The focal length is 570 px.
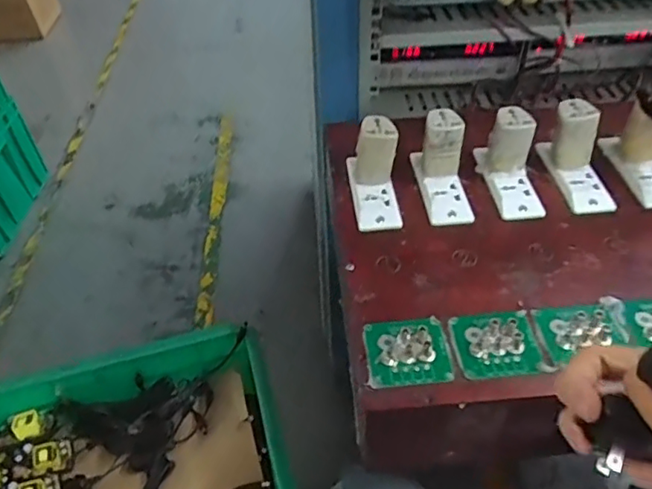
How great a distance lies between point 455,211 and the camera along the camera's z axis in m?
0.592

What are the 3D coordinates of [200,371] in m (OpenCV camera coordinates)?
(-0.165, 0.168, 0.756)

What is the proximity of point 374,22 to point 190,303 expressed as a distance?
0.996 metres

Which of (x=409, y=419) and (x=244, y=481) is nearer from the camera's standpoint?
(x=409, y=419)

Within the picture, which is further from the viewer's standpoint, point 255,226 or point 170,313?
point 255,226

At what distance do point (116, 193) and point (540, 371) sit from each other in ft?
5.200

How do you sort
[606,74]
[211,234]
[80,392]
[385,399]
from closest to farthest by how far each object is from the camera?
[385,399] < [80,392] < [606,74] < [211,234]

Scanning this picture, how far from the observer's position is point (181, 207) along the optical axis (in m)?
1.853

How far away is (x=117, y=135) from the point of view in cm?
209.4

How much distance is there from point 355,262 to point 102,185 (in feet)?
4.792

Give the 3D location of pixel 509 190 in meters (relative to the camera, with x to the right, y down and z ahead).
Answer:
(0.194, -0.057, 0.606)

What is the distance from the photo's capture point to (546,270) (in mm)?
533

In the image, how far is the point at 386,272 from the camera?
0.545 meters

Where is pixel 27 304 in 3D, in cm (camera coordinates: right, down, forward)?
(-79.1, 15.9, 151.6)

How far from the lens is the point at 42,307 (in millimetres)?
1512

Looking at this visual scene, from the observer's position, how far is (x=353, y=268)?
0.545 m

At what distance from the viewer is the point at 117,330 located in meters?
1.467

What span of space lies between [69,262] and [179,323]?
0.382 m

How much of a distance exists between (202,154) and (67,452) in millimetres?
1473

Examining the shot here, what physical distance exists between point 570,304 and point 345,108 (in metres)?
0.425

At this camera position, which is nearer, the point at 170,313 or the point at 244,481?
the point at 244,481

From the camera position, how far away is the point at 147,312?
150.6cm

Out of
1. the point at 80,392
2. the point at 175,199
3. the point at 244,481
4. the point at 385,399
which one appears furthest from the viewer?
the point at 175,199
